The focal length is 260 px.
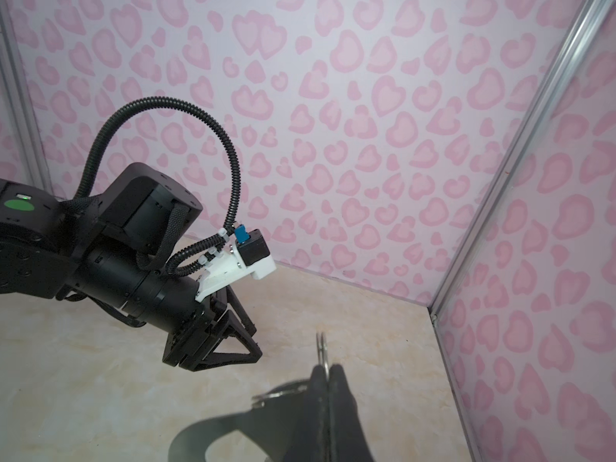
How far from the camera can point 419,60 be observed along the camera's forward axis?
51.7 centimetres

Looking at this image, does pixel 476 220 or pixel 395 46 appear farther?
pixel 476 220

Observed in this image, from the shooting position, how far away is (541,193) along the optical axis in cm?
45.9

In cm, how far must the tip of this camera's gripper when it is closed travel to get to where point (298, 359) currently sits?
44.6

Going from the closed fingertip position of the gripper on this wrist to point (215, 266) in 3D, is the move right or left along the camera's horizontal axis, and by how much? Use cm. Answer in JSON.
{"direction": "left", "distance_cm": 10.9}

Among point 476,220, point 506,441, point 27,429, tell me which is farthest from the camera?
point 476,220

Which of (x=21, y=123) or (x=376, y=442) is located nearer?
(x=376, y=442)

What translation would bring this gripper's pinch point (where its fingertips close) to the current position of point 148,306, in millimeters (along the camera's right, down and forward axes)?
(-160, 19, 171)

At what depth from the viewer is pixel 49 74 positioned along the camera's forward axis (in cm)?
69.2

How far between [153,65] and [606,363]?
96.8cm

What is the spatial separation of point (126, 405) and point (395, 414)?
424 mm

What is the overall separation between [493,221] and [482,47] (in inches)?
13.40

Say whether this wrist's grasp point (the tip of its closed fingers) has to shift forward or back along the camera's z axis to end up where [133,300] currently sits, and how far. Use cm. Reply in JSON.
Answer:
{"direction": "forward", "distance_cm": 16.5}

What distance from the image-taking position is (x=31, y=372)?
410 millimetres

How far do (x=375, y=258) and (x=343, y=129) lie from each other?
0.33m

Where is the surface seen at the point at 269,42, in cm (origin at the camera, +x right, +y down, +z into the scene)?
(-8.1, -38.2, 57.0)

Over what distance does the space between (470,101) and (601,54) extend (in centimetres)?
19.5

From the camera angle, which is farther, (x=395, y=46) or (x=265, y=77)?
(x=265, y=77)

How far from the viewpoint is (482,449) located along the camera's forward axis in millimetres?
457

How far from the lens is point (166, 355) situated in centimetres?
26.8

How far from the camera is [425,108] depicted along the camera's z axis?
21.55 inches

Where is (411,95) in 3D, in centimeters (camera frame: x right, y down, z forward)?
(22.5, -27.3, 54.4)

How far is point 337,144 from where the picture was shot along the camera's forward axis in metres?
0.62

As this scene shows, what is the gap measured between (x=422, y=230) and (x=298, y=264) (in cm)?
35.6

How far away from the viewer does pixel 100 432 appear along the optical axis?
362 millimetres

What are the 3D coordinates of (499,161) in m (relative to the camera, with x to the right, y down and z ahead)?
(0.430, -0.145, 0.551)

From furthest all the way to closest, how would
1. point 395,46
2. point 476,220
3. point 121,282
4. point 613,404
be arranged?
1. point 476,220
2. point 395,46
3. point 613,404
4. point 121,282
